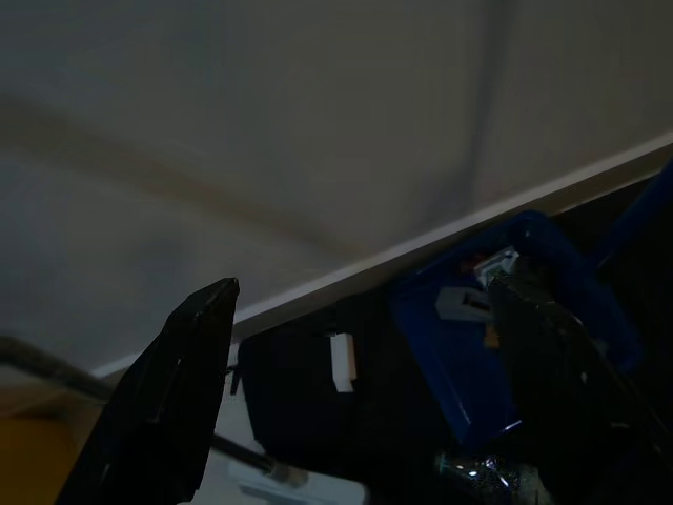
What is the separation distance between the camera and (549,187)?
65.1 centimetres

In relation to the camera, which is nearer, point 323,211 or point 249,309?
point 323,211

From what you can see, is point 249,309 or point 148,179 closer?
point 148,179

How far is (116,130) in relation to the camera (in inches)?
12.84

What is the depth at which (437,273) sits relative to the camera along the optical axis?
703 mm

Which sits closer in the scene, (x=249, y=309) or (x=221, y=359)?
(x=221, y=359)

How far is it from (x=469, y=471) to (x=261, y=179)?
495 millimetres

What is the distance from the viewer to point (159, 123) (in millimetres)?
333

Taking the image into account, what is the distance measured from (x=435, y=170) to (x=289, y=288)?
294mm

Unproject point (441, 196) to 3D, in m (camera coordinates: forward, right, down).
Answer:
(0.574, 0.132, -0.072)

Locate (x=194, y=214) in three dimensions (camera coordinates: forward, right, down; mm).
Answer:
(437, -151, -37)

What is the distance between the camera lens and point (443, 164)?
1.658ft

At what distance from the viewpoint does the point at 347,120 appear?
394mm

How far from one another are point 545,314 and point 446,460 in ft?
2.029

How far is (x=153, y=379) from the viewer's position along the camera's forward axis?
0.073 m

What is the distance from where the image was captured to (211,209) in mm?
441

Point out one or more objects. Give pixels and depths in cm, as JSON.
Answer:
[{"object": "dustpan", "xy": [452, 374], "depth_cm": 66.4}]

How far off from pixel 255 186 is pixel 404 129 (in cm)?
16.0
